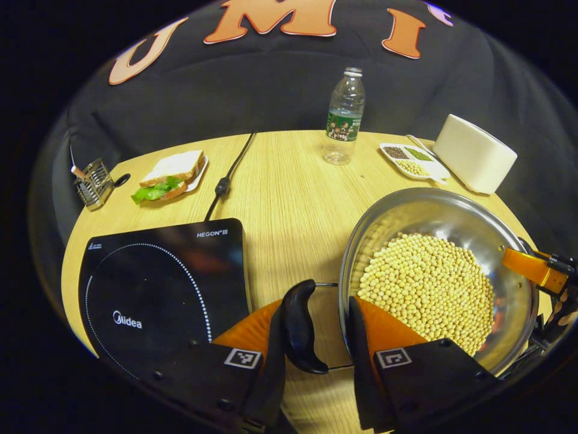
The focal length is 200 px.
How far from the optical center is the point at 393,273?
0.521ft

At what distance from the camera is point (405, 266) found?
0.163 meters

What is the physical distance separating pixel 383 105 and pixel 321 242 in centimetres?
54.1

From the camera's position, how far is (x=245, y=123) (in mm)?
477

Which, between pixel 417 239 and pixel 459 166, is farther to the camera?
pixel 459 166

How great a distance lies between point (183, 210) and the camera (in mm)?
263

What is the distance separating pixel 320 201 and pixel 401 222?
0.116 metres

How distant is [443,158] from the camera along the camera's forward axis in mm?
363

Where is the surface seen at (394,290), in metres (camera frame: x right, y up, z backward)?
(0.094, -0.077, -0.145)

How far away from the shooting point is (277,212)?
0.254 metres

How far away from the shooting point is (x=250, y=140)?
0.418 meters

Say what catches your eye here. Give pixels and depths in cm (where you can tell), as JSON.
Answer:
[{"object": "soybeans", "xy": [426, 290], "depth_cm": 13.8}, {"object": "black side handle", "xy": [299, 325], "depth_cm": 9.6}, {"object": "induction cooktop", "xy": [161, 283]}, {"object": "tabletop", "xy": [287, 181], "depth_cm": 30.1}, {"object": "cord", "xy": [227, 181]}, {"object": "sandwich", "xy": [170, 176], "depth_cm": 26.9}]

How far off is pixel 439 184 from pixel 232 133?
544 millimetres

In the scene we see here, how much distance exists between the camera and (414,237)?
19.0 cm

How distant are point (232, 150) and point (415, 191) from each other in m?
0.362

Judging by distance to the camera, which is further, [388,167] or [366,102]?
[366,102]

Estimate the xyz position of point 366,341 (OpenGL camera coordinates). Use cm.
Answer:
(3.5, -6.9, -7.0)

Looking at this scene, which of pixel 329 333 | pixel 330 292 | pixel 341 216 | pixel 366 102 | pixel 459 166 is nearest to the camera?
pixel 329 333
